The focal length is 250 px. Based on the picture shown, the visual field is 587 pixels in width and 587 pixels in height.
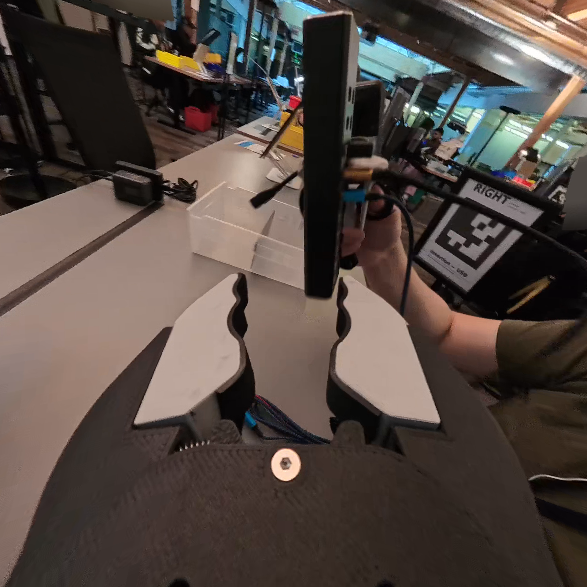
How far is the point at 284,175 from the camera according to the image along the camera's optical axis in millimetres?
1188

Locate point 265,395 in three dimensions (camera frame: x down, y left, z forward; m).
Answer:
(0.146, 0.040, 0.351)

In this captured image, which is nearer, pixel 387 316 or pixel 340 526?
pixel 340 526

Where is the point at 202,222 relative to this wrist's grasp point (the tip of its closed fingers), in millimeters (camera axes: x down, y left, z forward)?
(-131, 178, 338)

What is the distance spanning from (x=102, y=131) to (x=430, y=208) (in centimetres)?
433.4

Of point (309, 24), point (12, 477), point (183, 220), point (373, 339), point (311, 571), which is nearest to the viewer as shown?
point (311, 571)

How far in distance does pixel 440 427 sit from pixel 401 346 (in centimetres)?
2.7

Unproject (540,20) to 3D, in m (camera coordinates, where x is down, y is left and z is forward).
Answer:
(-4.257, -3.848, 3.838)

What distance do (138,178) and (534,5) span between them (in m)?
6.62

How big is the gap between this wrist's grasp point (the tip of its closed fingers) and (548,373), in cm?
40.4

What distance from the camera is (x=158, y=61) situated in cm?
320.6

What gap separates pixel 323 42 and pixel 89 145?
0.94 meters

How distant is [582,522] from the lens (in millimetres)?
243

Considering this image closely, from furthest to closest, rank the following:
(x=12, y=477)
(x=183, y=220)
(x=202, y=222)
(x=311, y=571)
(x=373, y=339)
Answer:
(x=183, y=220), (x=202, y=222), (x=12, y=477), (x=373, y=339), (x=311, y=571)

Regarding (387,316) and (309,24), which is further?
(309,24)

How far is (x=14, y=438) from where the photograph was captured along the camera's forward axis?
0.788 ft

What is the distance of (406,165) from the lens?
4014 mm

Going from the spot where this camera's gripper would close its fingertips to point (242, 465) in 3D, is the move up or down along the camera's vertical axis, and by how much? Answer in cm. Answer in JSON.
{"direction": "down", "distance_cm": 4.4}

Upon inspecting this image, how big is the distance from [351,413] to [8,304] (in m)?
0.48

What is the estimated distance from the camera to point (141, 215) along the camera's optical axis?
1.929ft

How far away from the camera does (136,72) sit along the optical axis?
3576 millimetres

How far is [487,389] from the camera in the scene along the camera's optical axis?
1.49 metres

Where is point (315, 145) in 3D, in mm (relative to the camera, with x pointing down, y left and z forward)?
(-88, -13, 147)

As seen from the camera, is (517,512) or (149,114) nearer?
(517,512)

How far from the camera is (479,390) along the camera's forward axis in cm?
150.5

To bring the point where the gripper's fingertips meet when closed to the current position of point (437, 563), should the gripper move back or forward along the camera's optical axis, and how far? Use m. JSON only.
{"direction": "back", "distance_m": 0.105}

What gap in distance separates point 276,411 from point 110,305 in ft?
0.98
